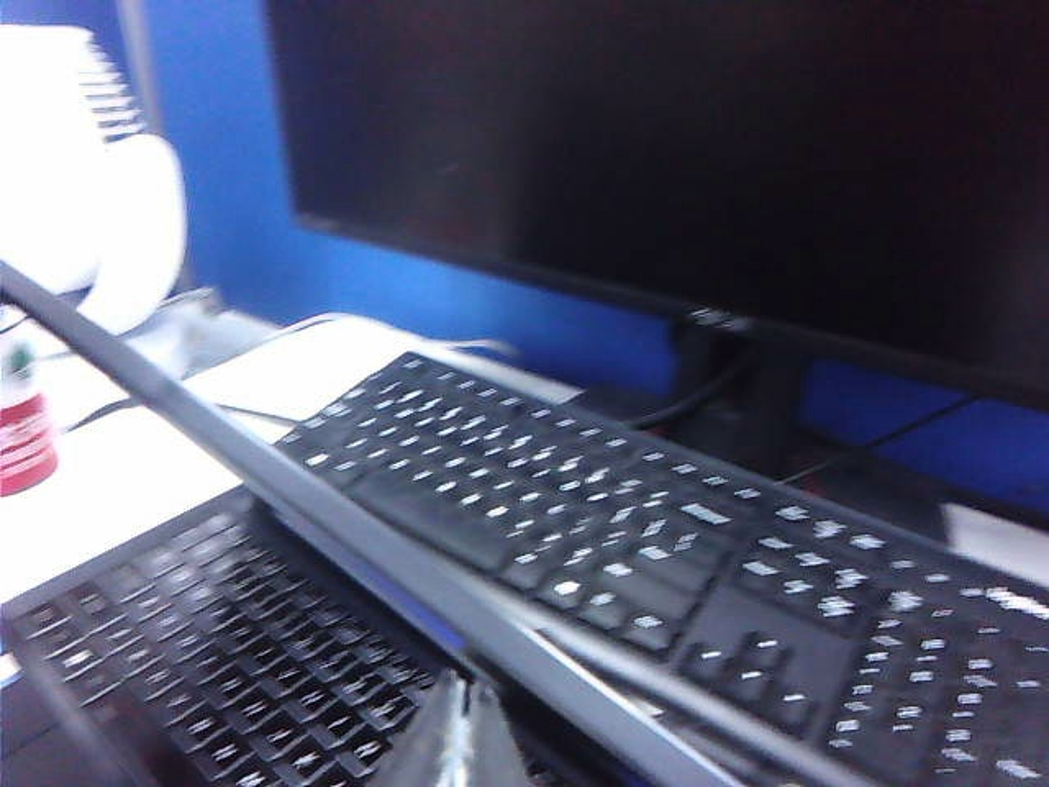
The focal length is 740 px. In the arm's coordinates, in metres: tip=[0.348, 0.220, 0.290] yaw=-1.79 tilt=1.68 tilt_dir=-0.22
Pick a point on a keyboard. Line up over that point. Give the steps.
Keyboard: at (887, 651)
Spot straight below the gripper: below the image
Offset right in the image ~ 0.168 m
Offset up in the image ~ 0.187 m
Image right, in the arm's axes = (cos(yaw), sin(yaw)) = (cos(-1.79), sin(-1.79)) = (-0.217, -0.976)
Image up, in the arm's axes = (-sin(yaw), cos(yaw)) = (0.976, -0.217)
Move = offset right * image right + offset up * image up = 0.168 * (-0.217, -0.976) + 0.187 * (0.976, -0.217) = (0.146, -0.205) m
Target = tip + move = (0.348, 0.220) + (0.146, -0.205) = (0.494, 0.015) m
Length of the move = sqrt(0.146**2 + (-0.205)**2) = 0.252 m
Already lined up (within 0.02 m)? 0.252 >= 0.02, so no
